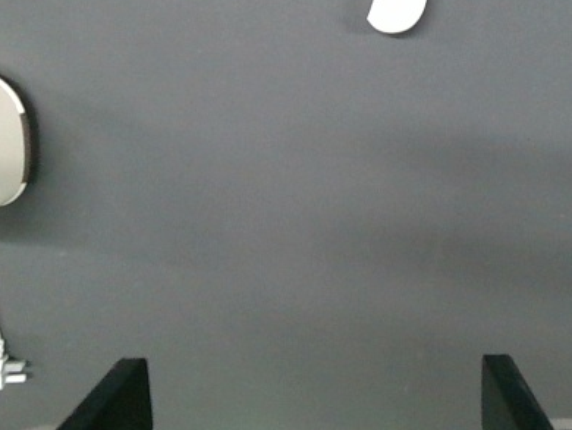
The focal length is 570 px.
[request] Depth to point (541, 317), please.
A: 26.9 cm B: 56.0 cm
[reply] B
[request] Checking: how far is point (220, 344) from my camera right now?
A: 30.0 cm B: 63.5 cm
[reply] B
[request] Is point (219, 386) farther from the camera than point (561, 151), or is it the other way around?
A: point (561, 151) B: point (219, 386)
[reply] B
[request] Give the depth of point (453, 118) relative to the camera.
A: 226.4 cm B: 106.3 cm C: 23.4 cm D: 49.9 cm
[reply] D
[request] is the camera less than 70 cm away from point (74, 88)
A: No B: Yes
[reply] B
[request] point (305, 348) further than 30 cm from cam
A: No B: Yes
[reply] B
